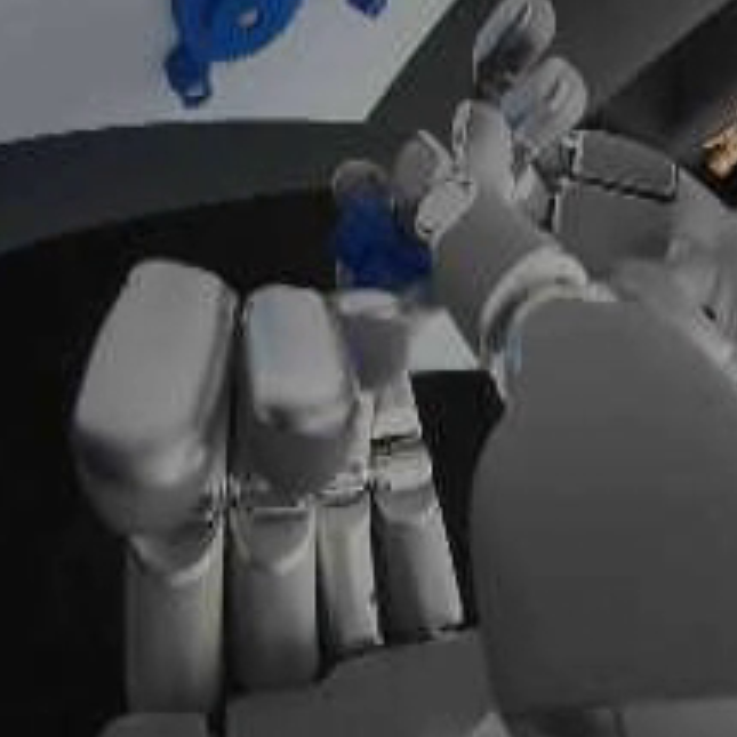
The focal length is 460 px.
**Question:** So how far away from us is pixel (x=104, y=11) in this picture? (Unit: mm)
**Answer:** 157

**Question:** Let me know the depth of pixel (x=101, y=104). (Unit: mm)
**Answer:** 196

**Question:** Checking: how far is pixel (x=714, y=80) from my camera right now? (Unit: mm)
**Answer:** 899

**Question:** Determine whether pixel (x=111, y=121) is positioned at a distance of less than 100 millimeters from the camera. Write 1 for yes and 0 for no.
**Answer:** 0

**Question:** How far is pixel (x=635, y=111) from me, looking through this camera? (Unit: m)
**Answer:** 1.039

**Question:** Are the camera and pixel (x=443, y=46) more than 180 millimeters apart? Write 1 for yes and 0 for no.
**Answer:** 1

